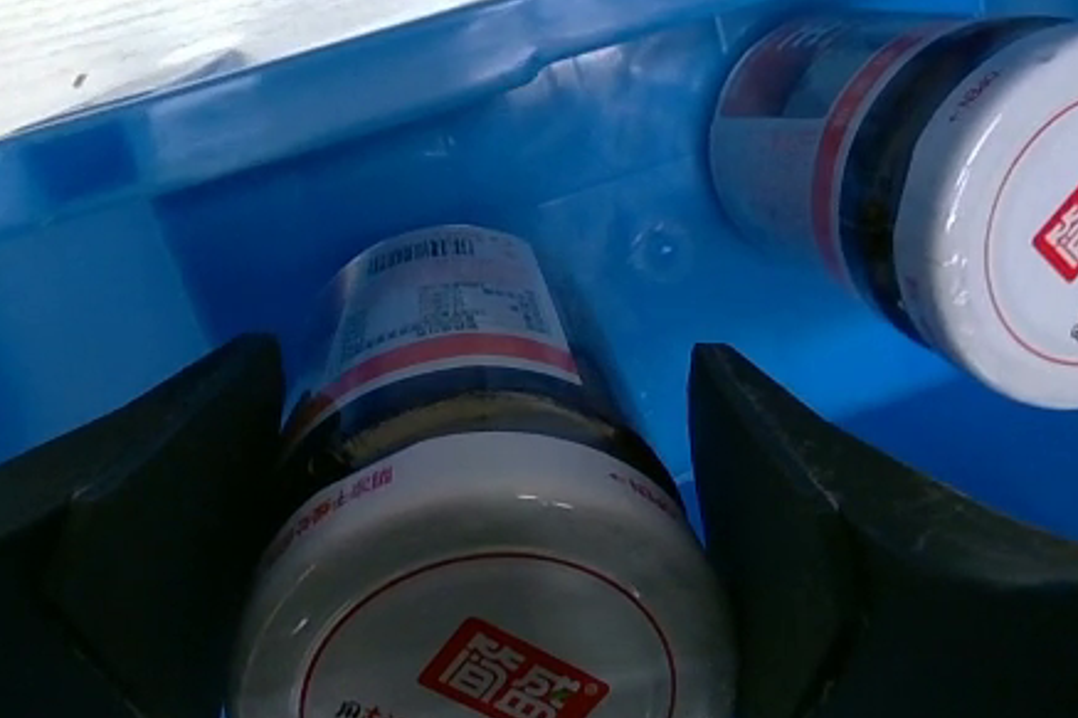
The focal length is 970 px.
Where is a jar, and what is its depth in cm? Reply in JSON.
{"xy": [1044, 193], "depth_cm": 14.6}
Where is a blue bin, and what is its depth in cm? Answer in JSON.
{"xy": [201, 245], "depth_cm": 22.1}
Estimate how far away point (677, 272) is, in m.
0.245
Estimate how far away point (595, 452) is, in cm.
11.2
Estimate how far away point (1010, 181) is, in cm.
14.4
